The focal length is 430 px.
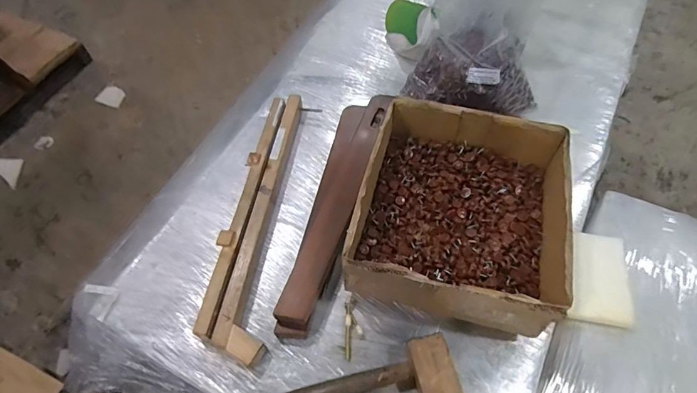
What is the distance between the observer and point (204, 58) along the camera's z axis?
188.0 cm

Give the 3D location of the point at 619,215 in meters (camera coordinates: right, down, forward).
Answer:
(0.462, 0.033, 0.729)

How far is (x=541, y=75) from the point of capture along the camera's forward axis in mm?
906

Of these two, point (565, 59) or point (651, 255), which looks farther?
point (565, 59)

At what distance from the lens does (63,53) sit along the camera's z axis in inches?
71.27

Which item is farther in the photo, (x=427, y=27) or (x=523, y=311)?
(x=427, y=27)

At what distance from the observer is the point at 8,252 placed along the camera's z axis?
153.5 centimetres

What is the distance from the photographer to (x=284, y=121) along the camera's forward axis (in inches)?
31.68

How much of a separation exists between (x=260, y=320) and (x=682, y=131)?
5.923ft

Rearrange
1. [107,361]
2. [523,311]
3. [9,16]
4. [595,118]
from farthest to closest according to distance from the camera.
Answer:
[9,16] > [595,118] > [107,361] > [523,311]

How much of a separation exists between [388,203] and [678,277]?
459 mm

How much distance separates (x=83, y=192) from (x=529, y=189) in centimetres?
153.0

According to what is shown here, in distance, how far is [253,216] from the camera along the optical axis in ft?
2.303

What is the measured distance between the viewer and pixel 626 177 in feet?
5.083

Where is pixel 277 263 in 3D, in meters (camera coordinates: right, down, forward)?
(-0.117, 0.110, 0.701)

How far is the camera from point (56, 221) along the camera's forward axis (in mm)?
1519

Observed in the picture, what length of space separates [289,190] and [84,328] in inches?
15.76

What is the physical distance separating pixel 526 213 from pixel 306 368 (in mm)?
415

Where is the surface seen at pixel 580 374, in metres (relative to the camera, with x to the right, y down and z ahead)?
(0.326, 0.249, 0.600)

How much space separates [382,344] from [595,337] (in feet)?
1.013

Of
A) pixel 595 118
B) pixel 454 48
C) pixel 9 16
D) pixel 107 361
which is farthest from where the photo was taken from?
pixel 9 16

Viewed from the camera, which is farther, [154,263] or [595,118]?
[595,118]

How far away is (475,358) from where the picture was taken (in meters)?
0.619
